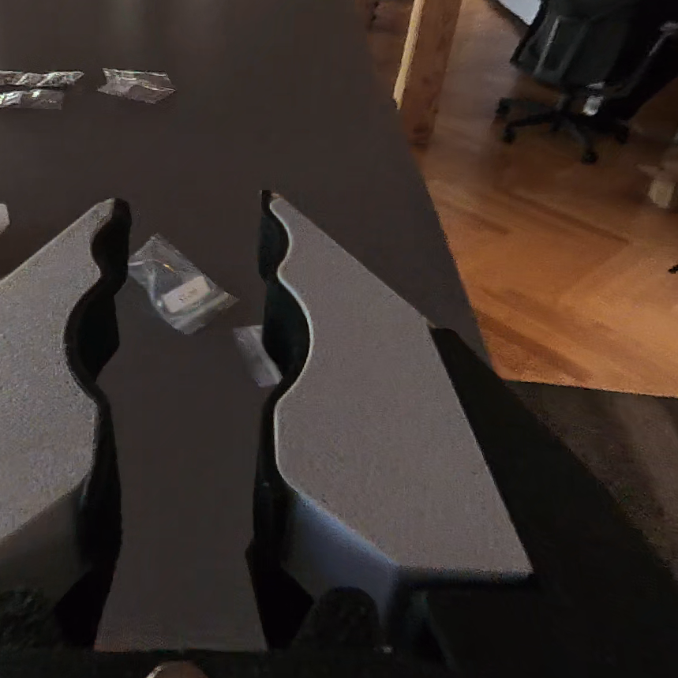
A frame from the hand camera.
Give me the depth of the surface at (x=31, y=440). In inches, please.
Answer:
Approximately 2.9 in
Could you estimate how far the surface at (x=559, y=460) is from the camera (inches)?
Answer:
Approximately 3.3 in
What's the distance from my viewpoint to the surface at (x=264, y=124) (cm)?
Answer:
Approximately 51.8 cm
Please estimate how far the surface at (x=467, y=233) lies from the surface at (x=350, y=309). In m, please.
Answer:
Approximately 2.753 m
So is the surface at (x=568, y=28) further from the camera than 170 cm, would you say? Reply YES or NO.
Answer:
YES
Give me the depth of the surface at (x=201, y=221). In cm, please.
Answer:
Approximately 38.9 cm
